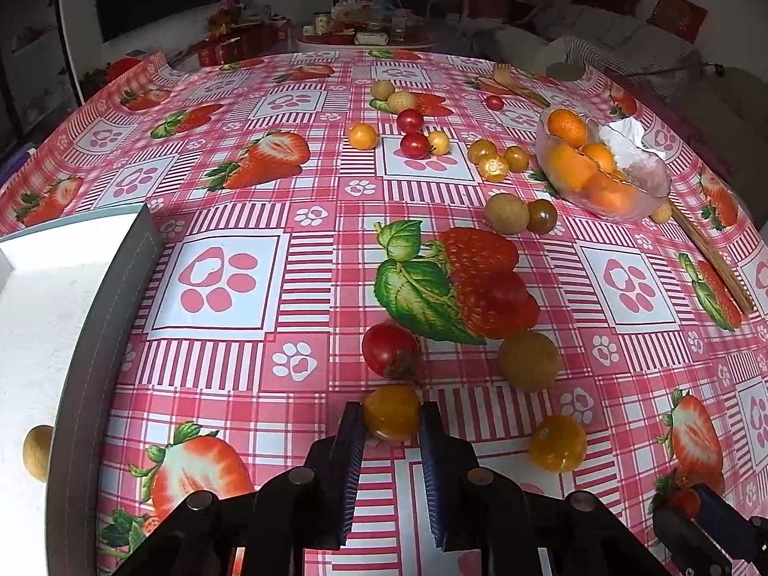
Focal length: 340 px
**Question:** Looking from the camera, on which side of the red tomato near (389, 349) would you find the tan longan near (528, 360), right or left?
**Answer:** right

**Question:** Sweeping your eyes right to left across the picture, which one do you see second, the tan longan near (528, 360) or the yellow cherry tomato near (391, 412)?
**Answer:** the yellow cherry tomato

